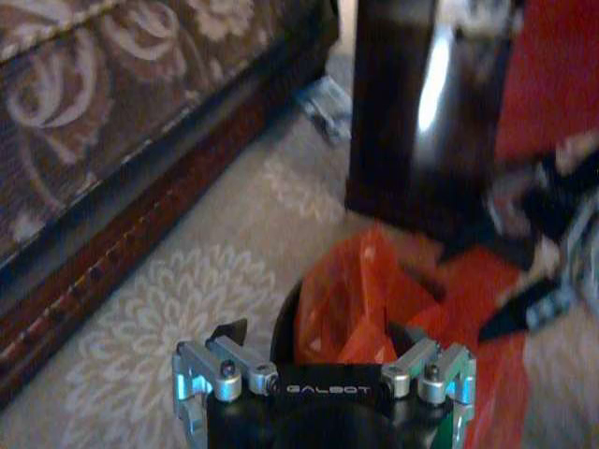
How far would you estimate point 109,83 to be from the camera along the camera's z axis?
0.474m

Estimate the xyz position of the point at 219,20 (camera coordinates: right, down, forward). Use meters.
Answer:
(-0.182, -0.335, 0.655)

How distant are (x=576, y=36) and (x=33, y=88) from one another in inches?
30.39

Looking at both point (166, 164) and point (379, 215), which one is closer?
point (166, 164)

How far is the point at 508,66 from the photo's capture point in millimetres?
518

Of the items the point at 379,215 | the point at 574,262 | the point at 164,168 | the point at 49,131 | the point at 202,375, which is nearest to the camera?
the point at 202,375

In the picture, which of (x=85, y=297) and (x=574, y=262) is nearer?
(x=574, y=262)

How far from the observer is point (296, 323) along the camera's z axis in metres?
0.330

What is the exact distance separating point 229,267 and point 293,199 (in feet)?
0.820

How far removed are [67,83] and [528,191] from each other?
570 millimetres

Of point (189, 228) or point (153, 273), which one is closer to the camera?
point (153, 273)

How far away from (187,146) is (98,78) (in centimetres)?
28.5

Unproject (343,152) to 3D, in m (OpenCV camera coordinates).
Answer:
(0.131, -0.190, 1.035)

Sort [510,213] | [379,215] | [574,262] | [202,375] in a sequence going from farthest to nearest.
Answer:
[379,215]
[510,213]
[574,262]
[202,375]

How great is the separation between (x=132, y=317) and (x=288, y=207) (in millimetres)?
438

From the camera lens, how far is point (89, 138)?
45.5 centimetres

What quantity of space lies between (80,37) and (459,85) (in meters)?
0.650

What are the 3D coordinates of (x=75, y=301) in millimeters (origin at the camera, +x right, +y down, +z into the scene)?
(-422, 102, 558)

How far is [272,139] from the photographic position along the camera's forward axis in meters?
1.104

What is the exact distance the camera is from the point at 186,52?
1.936ft

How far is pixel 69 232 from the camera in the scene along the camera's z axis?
0.538 meters

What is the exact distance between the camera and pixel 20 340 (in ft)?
1.618

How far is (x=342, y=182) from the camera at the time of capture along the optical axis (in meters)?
0.931
